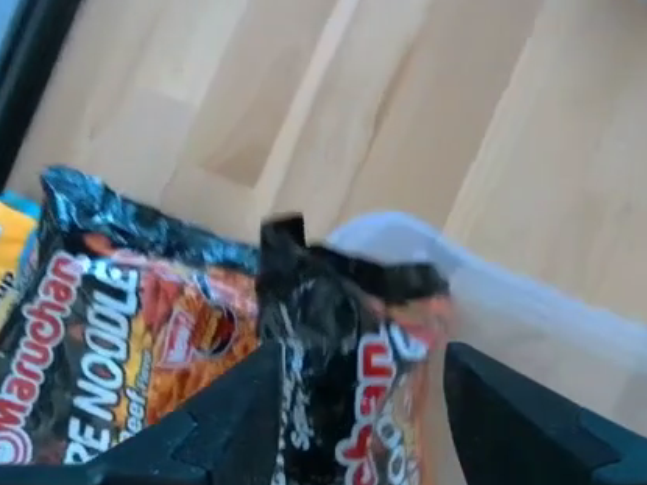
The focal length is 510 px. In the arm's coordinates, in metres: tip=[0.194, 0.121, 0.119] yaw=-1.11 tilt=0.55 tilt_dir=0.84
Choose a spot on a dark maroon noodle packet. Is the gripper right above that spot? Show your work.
Dark maroon noodle packet: at (342, 379)
Spot straight below the gripper: (366, 361)
Gap right in the picture ≈ -0.007 m
Gap up in the picture ≈ -0.004 m
Picture right, in the arm's axes = (cos(yaw), sin(yaw)) = (cos(-1.11), sin(-1.11)) = (0.445, -0.896)
Picture up, in the arm's axes = (-sin(yaw), cos(yaw)) = (0.896, 0.445)
Move = gap right × picture right + gap up × picture up = -0.007 × (0.445, -0.896) + (-0.004) × (0.896, 0.445) = (-0.007, 0.004) m
Target = tip + move = (0.194, 0.121) + (-0.007, 0.004) = (0.187, 0.125) m
Length of the move = √((-0.007)² + 0.004²) = 0.008 m
Lined up (within 0.02 m)? 0.008 < 0.02, so yes
